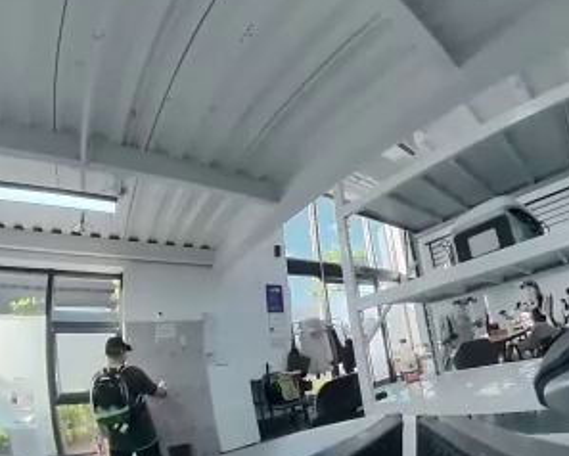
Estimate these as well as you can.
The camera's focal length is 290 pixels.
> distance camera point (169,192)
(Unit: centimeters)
approx. 308.3 centimeters
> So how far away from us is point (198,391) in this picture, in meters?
approx. 3.263 meters
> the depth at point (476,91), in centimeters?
approx. 137.1 centimeters
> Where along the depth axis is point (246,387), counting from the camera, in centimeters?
approx. 355.0 centimeters
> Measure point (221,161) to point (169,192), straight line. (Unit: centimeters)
approx. 74.6 centimeters
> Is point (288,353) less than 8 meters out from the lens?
yes
